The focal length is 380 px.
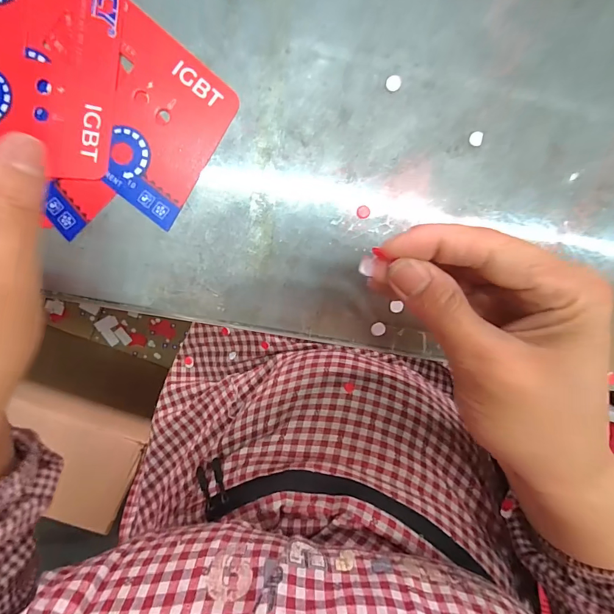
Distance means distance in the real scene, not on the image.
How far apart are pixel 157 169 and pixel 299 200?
8.4cm

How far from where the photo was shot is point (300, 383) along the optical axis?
314 millimetres

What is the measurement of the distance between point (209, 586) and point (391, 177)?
0.768 feet

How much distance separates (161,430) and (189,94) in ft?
0.93

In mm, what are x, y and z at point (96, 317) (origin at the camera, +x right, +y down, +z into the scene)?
(-537, 25, 978)

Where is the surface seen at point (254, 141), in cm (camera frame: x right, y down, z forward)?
(-3.1, -9.7, 22.2)

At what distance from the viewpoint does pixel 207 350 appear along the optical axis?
0.38 m

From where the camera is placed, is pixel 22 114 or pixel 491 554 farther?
pixel 491 554

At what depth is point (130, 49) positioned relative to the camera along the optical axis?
0.685 feet

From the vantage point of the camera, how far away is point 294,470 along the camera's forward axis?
270 mm

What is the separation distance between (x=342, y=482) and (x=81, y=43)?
0.31 meters

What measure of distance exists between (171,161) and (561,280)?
0.20 m

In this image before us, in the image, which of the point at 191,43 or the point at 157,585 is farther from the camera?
the point at 191,43

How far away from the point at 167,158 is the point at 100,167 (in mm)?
37

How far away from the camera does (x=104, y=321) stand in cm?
98.2

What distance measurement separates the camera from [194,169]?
0.22 metres

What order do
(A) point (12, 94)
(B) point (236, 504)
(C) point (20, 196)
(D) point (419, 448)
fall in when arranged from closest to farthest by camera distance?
(C) point (20, 196)
(A) point (12, 94)
(B) point (236, 504)
(D) point (419, 448)

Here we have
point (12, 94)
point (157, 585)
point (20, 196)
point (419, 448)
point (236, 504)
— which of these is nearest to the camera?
point (20, 196)

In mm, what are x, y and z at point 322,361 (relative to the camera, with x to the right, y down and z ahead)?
(13, 45, 320)

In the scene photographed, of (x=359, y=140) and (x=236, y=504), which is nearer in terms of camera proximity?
(x=359, y=140)

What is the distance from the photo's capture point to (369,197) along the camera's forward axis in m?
0.23

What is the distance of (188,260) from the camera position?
229 mm

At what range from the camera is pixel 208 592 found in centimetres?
17.7
